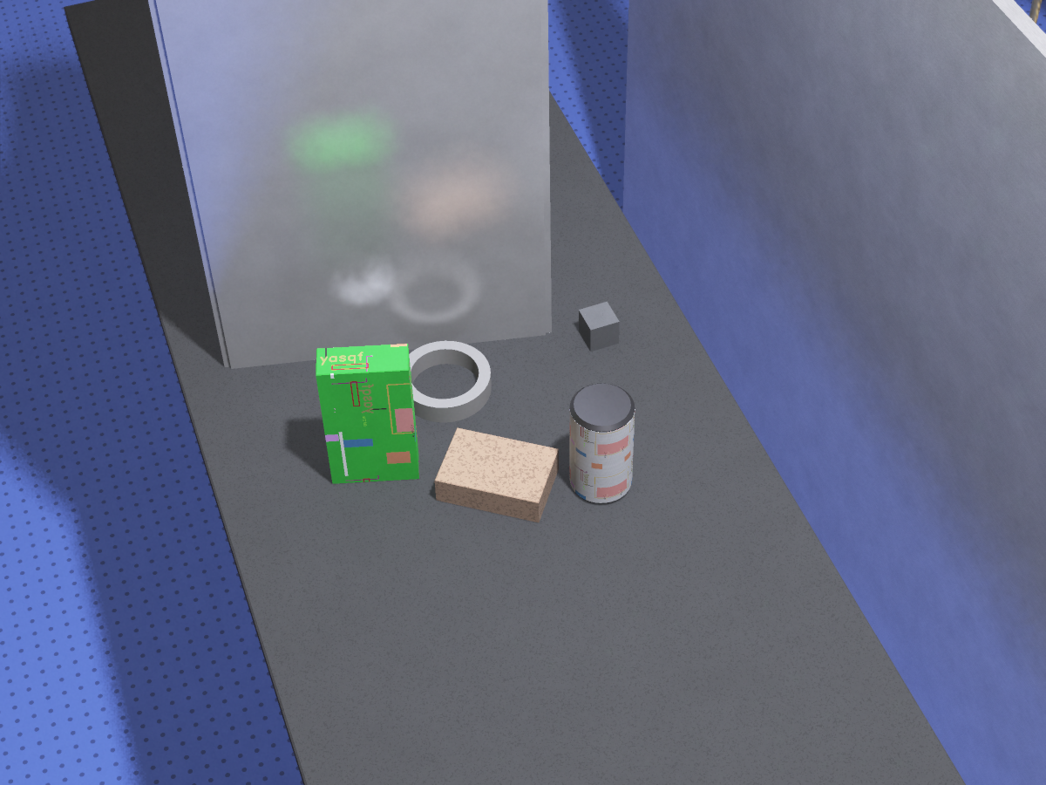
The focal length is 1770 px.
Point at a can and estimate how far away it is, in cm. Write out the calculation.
Pixel: (601, 442)
Opposite edges: (570, 443), (633, 443)
Size in the image = 633 - 570 = 63 px
Physical size ~ 6.4 cm
Depth = focal length * physical size / size in the image = 1770 * 6.4 / 63 = 179.8 cm
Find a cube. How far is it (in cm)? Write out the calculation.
Pixel: (599, 326)
Opposite edges: (592, 305), (605, 346)
Size in the image = sqrt((605 - 592)**2 + (346 - 305)**2) = 43 px
Physical size ~ 4.8 cm
Depth = focal length * physical size / size in the image = 1770 * 4.8 / 43 = 197.6 cm
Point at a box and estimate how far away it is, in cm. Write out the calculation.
Pixel: (368, 412)
Opposite edges: (322, 418), (413, 409)
Size in the image = sqrt((413 - 322)**2 + (418 - 409)**2) = 91 px
Physical size ~ 9.4 cm
Depth = focal length * physical size / size in the image = 1770 * 9.4 / 91 = 182.8 cm
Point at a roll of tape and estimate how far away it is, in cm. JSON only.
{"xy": [461, 402], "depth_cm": 192.9}
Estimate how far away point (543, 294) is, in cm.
198.2
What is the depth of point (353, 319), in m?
1.97
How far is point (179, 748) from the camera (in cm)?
256.7
